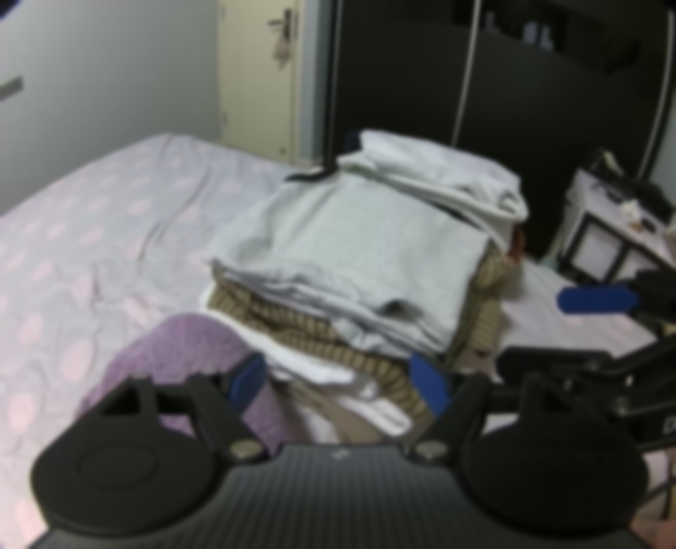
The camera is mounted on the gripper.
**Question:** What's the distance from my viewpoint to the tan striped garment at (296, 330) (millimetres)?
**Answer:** 313 mm

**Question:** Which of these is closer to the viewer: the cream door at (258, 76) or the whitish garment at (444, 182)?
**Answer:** the whitish garment

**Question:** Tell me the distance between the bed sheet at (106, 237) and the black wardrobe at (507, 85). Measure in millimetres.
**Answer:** 1534 mm

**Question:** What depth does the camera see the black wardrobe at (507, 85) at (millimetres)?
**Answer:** 1040 mm

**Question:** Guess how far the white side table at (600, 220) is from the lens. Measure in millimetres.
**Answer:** 548 mm

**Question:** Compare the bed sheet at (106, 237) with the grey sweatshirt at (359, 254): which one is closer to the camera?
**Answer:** the grey sweatshirt

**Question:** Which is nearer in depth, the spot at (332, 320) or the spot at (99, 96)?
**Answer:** the spot at (332, 320)

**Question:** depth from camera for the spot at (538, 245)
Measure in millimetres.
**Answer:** 1392 mm

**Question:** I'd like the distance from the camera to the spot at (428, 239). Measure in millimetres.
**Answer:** 366 mm

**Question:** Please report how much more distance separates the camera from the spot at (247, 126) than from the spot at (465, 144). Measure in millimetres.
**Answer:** 467 mm

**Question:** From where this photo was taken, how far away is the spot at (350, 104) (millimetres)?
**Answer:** 1486 mm

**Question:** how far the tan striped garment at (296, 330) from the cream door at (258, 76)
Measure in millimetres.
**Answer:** 1780 mm

